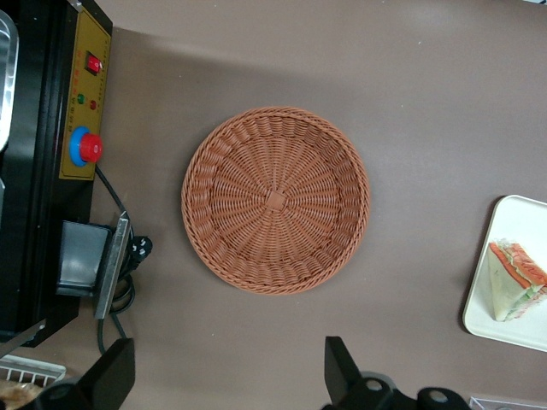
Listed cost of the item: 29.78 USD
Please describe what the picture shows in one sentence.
The picture shows a greyish surface seen from above, with a round woven basket in the middle, a sandwich on a white tray at the right, and a black machine with a yellow control panel at the left.
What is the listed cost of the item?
29.78 USD
Does the point at x=83, y=108 or the sandwich seen at x=513, y=283 sit farther from the camera?
Farther: the sandwich seen at x=513, y=283
Now find how far the point at x=83, y=108 is from the point at x=203, y=111. Report lengths in cm.
17.5 centimeters or so.
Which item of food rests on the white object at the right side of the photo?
A sandwich rests on the white tray.
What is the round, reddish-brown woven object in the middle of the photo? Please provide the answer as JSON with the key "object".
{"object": "wicker basket"}
How far is the point at x=450, y=105 from me, looking through this camera? Report lengths in cm.
58.0 centimeters.
